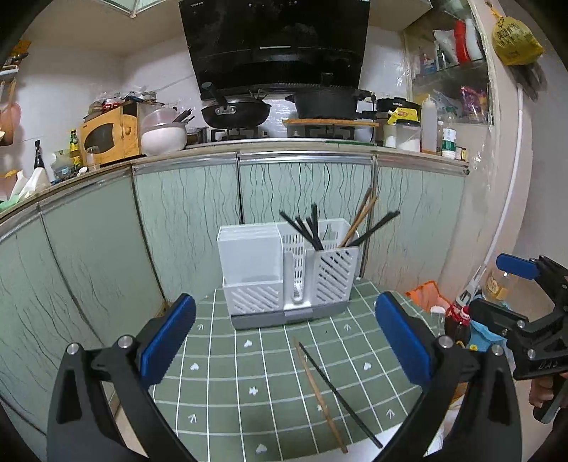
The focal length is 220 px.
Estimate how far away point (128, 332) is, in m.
0.64
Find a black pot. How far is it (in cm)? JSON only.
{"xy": [243, 111], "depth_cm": 77.5}
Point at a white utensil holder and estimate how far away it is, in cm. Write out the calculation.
Location: (273, 270)
Opposite edges: (223, 271), (359, 261)
Size in pixels = √((359 − 223)² + (271 − 261)²) = 136 px
True size ≈ 24.1 cm
Depth = focal length × true size / size in pixels = 220 × 24.1 / 136 = 39.0 cm
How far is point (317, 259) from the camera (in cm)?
35.6
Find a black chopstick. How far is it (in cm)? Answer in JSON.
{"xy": [391, 215], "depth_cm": 30.1}
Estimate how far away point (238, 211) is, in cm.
74.2
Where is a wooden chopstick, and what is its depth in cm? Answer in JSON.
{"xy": [298, 350], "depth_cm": 34.7}
